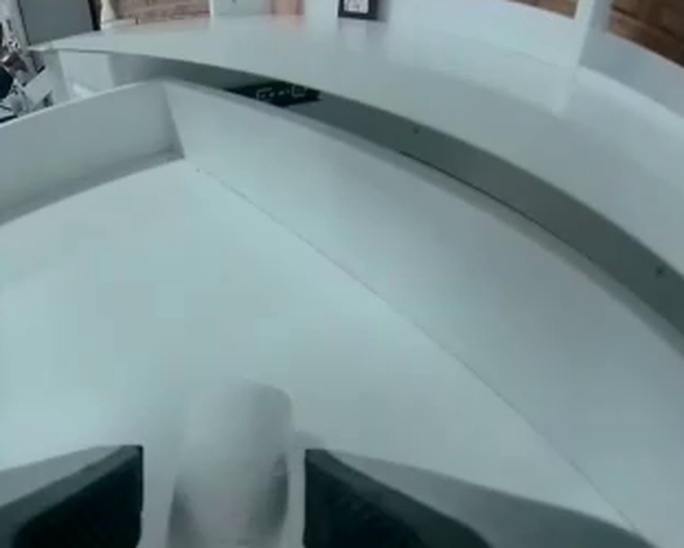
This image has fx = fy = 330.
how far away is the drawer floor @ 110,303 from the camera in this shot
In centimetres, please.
15.9 centimeters
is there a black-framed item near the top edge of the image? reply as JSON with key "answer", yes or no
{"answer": "yes"}
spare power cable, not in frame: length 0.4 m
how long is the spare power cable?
0.4 m
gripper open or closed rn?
It's open, with a clear gap between the fingers.
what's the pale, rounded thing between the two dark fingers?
It looks like a plain white cylindrical object, but I can't tell exactly what it is.
